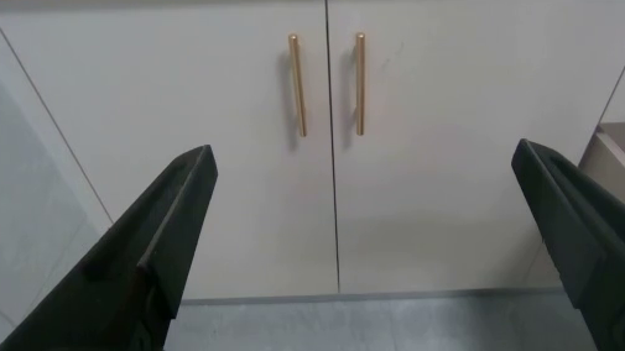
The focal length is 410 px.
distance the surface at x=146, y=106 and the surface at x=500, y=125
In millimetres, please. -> I get 498 mm.
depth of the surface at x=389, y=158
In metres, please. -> 0.614 m or so.
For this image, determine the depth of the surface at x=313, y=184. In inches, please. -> The surface at x=313, y=184 sits about 25.5 in away.
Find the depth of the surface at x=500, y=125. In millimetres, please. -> It's 571 mm away.
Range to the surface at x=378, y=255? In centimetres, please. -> It's roughly 77.6 cm from the lens.
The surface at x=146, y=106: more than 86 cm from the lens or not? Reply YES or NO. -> NO
